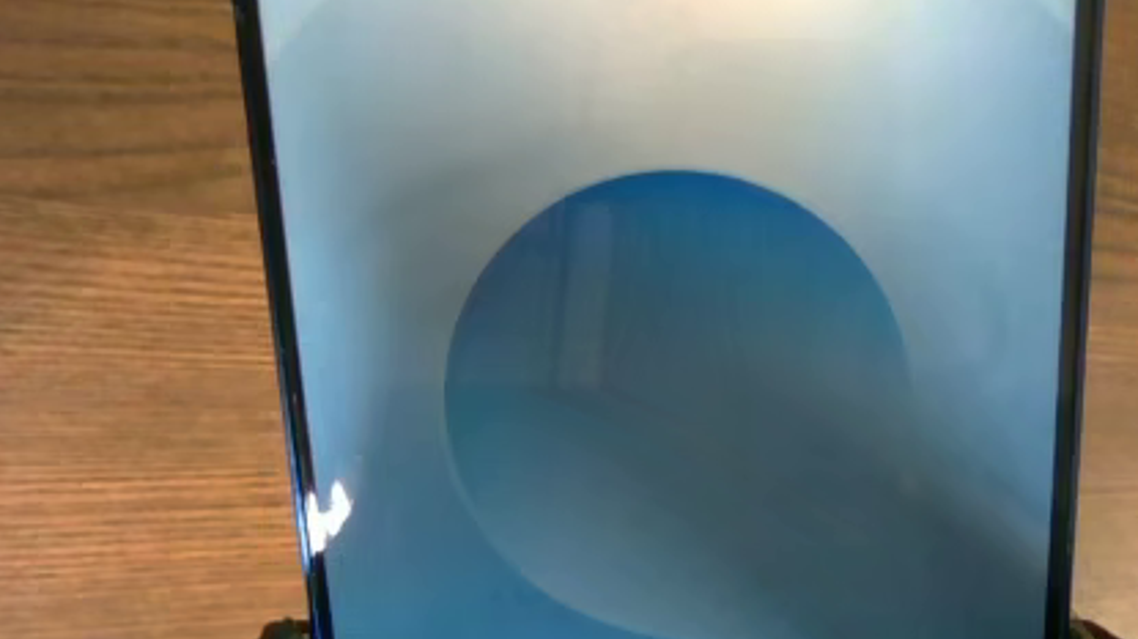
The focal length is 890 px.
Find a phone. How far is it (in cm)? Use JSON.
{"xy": [670, 105], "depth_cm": 7.7}
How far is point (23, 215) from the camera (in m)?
0.16
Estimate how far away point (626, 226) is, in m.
0.08
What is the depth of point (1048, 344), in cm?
8.0
